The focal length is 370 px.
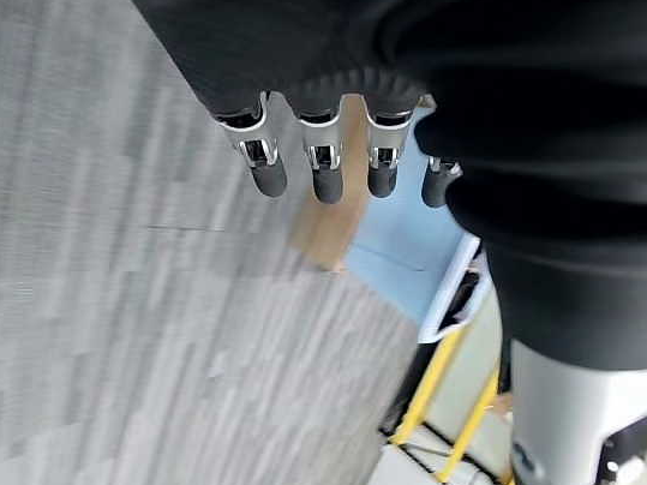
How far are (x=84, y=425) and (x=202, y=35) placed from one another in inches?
35.25

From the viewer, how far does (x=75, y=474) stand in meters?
0.778

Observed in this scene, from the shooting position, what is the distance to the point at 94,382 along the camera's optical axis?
0.717 meters

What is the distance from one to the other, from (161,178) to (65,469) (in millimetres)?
627

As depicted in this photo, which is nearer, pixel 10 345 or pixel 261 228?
pixel 10 345

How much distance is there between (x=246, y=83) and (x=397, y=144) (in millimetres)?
78

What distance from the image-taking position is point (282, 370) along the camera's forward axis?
3.861 feet

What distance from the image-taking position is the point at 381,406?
2.184m

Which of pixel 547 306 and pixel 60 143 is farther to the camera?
pixel 60 143

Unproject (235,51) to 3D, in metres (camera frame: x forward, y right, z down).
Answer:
(0.078, -0.017, -0.037)

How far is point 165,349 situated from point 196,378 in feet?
0.496

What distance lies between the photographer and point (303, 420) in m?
1.479

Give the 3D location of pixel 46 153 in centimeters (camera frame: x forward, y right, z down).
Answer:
(52.4, -35.7, -11.4)

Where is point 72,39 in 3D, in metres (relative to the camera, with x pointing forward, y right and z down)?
(0.494, -0.299, -0.242)

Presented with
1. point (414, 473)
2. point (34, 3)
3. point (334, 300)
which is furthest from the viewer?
point (414, 473)

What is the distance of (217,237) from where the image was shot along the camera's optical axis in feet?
2.533

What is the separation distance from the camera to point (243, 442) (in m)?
1.206

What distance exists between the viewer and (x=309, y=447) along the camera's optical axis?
5.414ft

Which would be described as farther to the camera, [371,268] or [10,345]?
[371,268]

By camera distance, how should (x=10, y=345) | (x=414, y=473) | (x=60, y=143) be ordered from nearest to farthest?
(x=60, y=143) < (x=10, y=345) < (x=414, y=473)

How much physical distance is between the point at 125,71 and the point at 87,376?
526 mm

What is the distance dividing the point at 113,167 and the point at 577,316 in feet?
2.107

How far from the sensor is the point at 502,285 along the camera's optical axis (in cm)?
7.3
